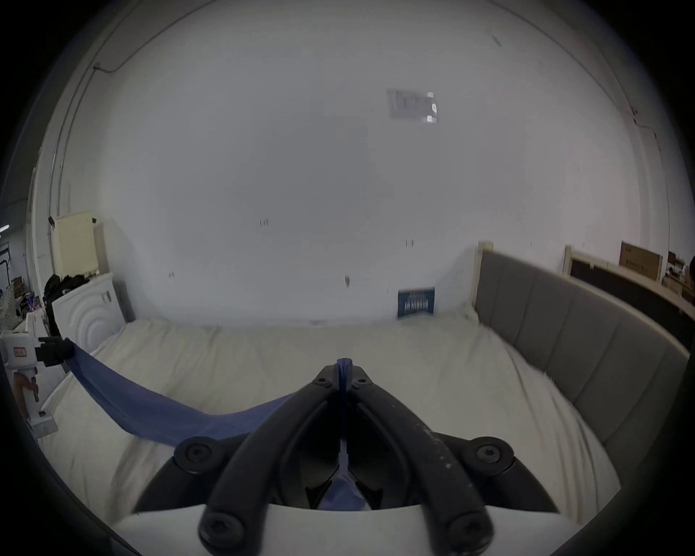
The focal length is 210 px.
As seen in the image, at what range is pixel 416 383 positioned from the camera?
49.8 cm

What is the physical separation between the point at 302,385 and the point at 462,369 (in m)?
0.469

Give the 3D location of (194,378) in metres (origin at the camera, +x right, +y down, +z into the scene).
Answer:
(-0.508, 0.330, 0.508)

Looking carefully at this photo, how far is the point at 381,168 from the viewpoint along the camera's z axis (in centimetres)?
75.2

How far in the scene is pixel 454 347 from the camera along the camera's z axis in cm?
62.0

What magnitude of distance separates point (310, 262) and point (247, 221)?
33.8cm

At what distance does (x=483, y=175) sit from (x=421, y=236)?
0.441 metres

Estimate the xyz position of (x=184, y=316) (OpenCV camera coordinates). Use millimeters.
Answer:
(-953, 218, 940)

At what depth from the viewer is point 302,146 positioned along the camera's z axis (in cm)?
72.2

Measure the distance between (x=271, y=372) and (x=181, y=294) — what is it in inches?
31.07

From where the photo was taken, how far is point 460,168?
2.429ft

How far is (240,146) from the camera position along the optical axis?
70.8 cm

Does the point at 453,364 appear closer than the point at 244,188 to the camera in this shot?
Yes

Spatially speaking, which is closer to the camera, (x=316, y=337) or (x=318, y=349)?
(x=318, y=349)

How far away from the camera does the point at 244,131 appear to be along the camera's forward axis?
687 millimetres

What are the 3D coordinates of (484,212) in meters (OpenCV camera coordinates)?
(0.642, -0.309, 0.794)

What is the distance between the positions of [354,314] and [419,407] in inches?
21.81

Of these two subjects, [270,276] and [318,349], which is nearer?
[318,349]

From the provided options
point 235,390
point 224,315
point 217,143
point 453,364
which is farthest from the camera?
point 224,315

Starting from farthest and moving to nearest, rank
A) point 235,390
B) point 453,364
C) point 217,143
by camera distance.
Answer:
point 217,143, point 453,364, point 235,390

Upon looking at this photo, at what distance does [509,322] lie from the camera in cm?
56.1

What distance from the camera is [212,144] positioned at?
69.3 centimetres

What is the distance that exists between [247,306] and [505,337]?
3.614 feet
